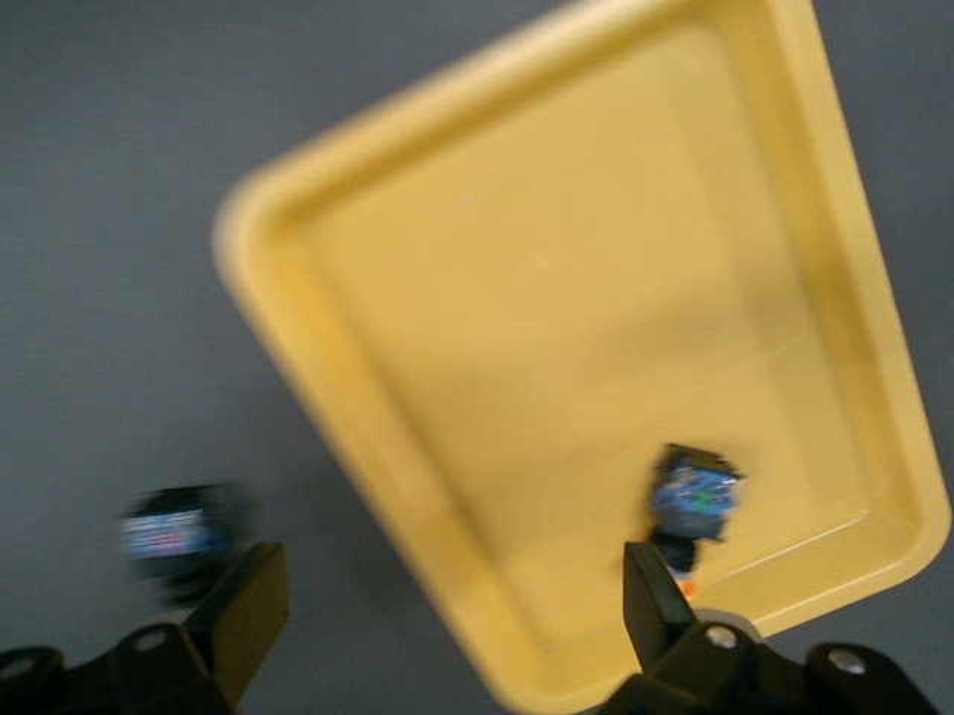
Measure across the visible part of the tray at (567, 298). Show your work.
Real size ~ 26.8 cm
Edges: (336, 452), (877, 239)
Apparent size = sqrt((877 - 336)**2 + (452 - 239)**2) = 581 px
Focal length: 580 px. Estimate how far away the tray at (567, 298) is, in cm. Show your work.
Depth = focal length * real size / apparent size = 580 * 26.8 / 581 = 26.8 cm
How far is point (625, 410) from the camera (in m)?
0.307
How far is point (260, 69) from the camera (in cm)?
25.7
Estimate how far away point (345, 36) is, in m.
0.253
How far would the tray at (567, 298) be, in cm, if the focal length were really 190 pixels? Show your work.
Depth = focal length * real size / apparent size = 190 * 26.8 / 581 = 8.8 cm
